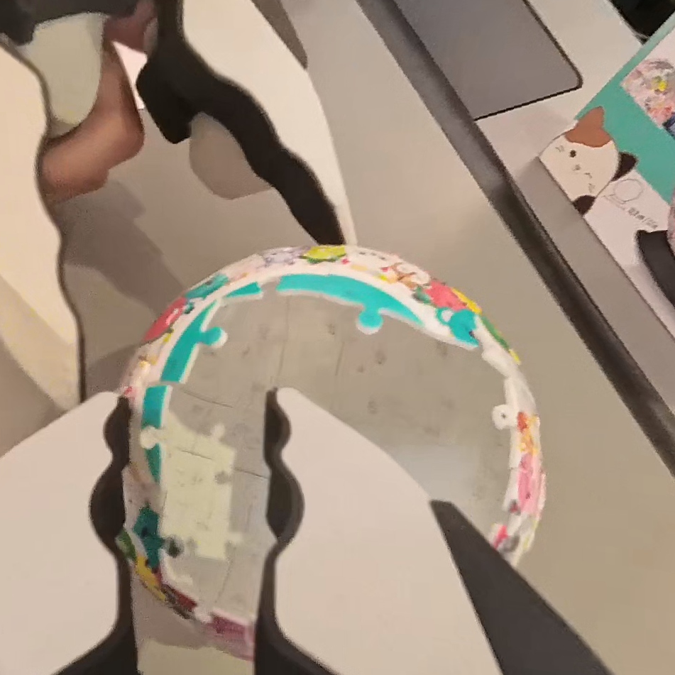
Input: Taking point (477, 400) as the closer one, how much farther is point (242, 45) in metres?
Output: 0.032
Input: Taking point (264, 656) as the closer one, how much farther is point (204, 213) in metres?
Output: 0.228
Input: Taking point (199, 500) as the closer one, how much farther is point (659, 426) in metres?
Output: 0.212
